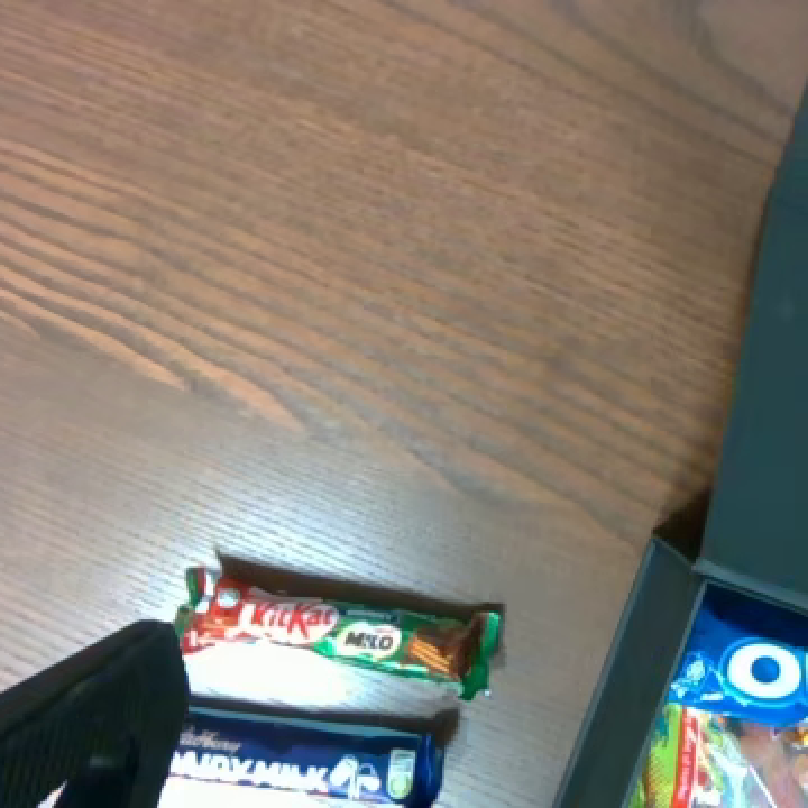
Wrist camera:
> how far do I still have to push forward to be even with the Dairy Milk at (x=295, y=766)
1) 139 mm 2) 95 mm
1)
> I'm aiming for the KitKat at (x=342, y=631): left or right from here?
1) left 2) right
1)
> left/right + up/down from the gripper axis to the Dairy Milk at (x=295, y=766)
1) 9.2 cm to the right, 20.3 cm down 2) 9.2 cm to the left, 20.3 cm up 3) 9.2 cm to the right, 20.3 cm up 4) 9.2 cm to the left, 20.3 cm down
4)
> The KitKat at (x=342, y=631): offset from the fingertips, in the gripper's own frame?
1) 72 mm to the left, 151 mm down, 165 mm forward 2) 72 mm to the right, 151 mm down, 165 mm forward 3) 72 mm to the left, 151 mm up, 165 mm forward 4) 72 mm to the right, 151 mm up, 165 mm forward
1)
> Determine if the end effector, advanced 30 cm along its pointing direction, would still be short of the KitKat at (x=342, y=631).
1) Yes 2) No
2)
